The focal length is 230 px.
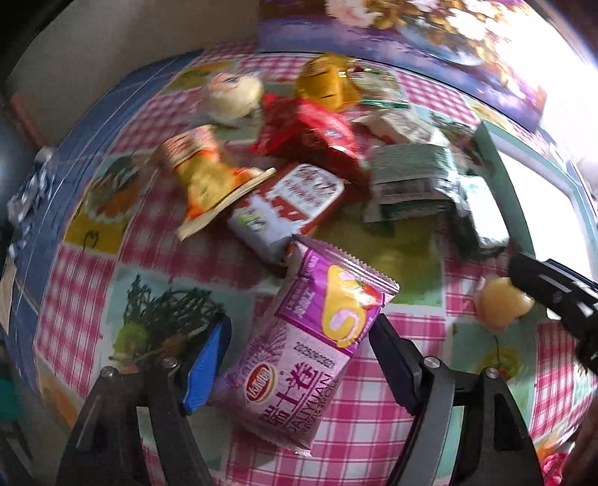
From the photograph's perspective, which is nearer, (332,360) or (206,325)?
(332,360)

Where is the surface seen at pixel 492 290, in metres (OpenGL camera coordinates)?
(0.136, -0.024, -0.117)

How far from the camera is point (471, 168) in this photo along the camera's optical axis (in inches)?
6.94

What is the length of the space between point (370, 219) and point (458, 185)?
0.07 metres

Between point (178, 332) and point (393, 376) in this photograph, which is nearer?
point (393, 376)

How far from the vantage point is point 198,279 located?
13.9 centimetres

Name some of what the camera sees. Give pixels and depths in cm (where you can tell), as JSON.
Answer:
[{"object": "purple Swiss-roll packet", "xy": [318, 355], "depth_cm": 8.8}, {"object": "pudding cup", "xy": [501, 305]}]

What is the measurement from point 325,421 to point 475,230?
0.511 ft

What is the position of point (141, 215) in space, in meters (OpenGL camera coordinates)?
(-0.134, 0.035, -0.160)

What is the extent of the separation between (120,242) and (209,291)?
10.1 centimetres

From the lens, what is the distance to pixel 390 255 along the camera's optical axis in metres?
0.14

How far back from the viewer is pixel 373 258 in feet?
0.47

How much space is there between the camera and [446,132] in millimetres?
197

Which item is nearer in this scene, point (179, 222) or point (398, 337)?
point (398, 337)

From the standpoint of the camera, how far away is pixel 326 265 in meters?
0.11

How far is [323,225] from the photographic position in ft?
0.50

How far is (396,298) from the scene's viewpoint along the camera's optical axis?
5.24 inches

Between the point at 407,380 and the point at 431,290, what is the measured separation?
0.280ft
